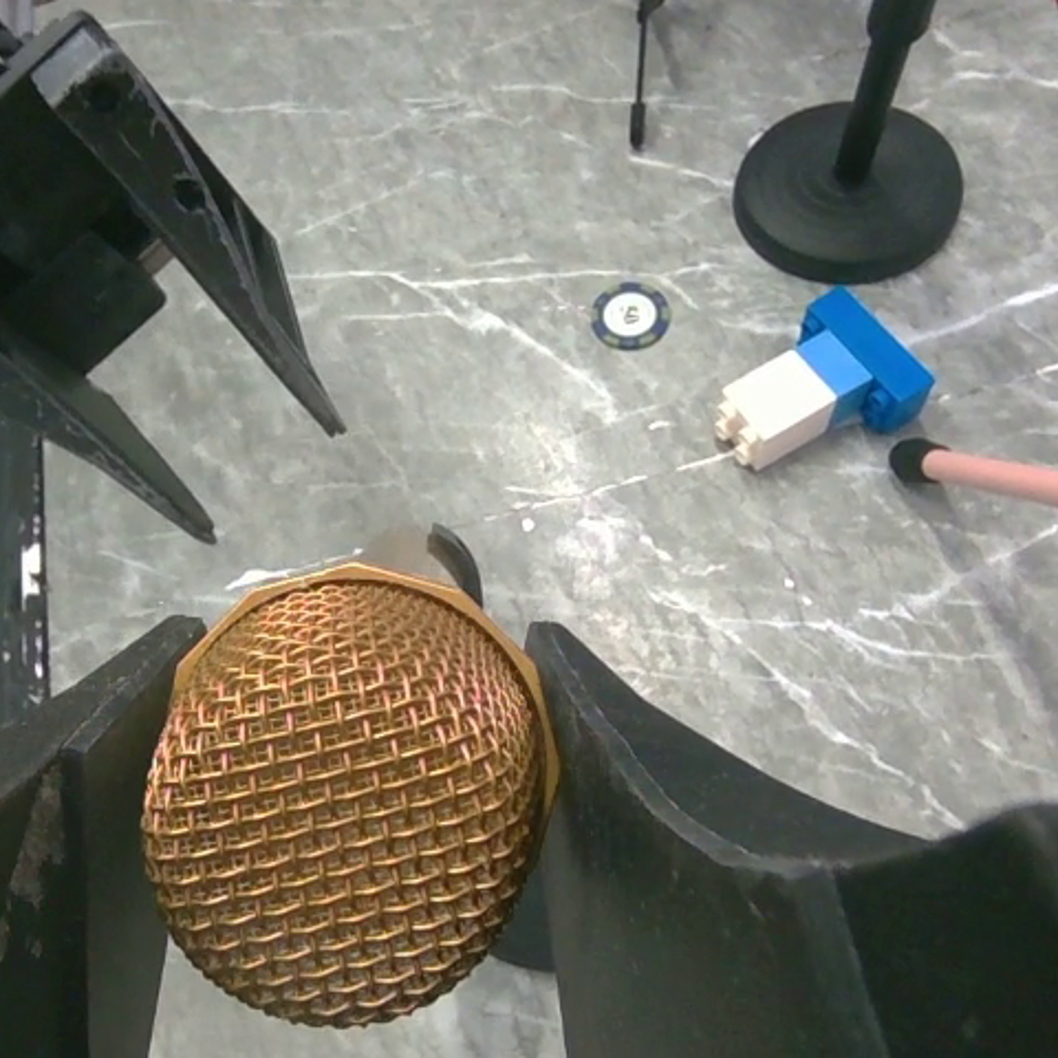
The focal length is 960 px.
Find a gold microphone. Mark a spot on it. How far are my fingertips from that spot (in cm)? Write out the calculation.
Where the fingertips would meet: pixel (363, 645), depth ≈ 14.9 cm
Gold microphone: pixel (353, 770), depth ≈ 9.9 cm
Forward = object depth - fingertip depth = 9.9 - 14.9 = -5.0 cm
Right of the fingertips ≈ 0.1 cm
Down from the fingertips ≈ 0.7 cm
Distance = √(forward² + right² + down²) = √((-5.0)² + 0.1² + 0.7²) = 5.0 cm
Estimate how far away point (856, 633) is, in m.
0.414
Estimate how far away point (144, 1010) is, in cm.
11.4
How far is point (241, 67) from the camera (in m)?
0.639
